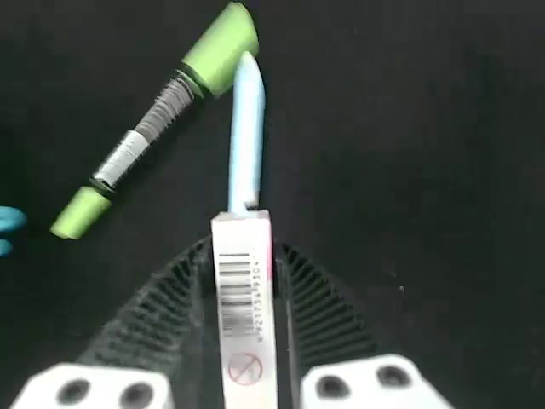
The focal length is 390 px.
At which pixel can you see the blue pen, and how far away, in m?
(247, 128), 0.195 m

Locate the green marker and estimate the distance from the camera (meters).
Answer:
(157, 128), 0.198 meters

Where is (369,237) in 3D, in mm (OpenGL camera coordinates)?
(52, -19, -199)

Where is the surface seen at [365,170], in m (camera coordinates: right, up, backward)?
(0.052, 0.015, -0.203)

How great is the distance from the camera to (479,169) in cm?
20.4

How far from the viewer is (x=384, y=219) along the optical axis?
7.89 inches

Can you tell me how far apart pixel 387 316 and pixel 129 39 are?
19.6 centimetres

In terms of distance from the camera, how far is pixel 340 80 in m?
0.207

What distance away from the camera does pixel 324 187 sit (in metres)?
0.201

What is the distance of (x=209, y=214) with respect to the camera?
197 millimetres

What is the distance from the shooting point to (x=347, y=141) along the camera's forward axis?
204 mm

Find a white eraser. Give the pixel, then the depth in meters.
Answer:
(243, 298), 0.125 meters

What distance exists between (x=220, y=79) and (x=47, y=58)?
0.305 feet

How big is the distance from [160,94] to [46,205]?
0.264ft

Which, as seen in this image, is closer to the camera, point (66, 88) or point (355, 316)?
point (355, 316)

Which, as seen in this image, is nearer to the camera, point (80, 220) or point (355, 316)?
point (355, 316)

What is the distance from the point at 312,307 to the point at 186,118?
5.32 inches

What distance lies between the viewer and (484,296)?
0.199 m

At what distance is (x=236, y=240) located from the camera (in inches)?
4.71

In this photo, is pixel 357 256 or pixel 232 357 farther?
pixel 357 256
